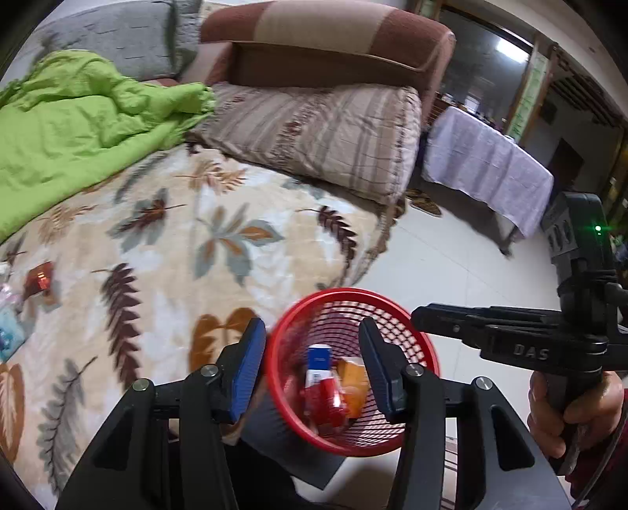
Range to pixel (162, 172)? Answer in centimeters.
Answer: About 44.2 centimeters
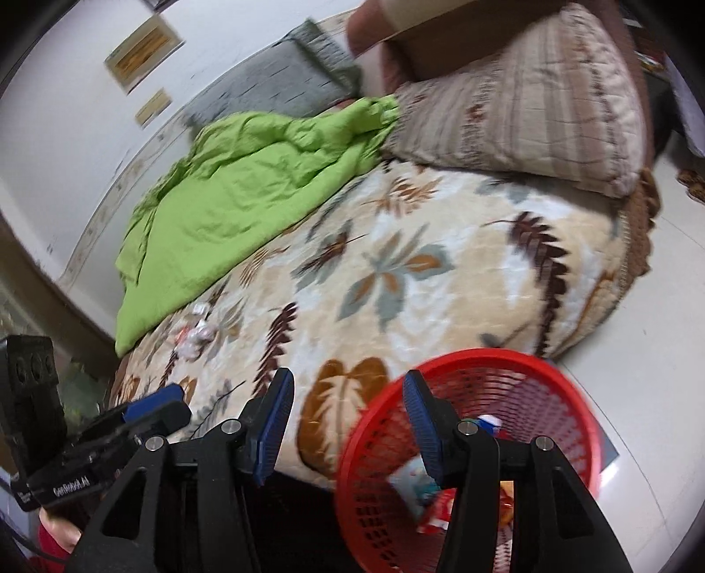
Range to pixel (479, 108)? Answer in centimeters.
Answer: About 33.9 centimeters
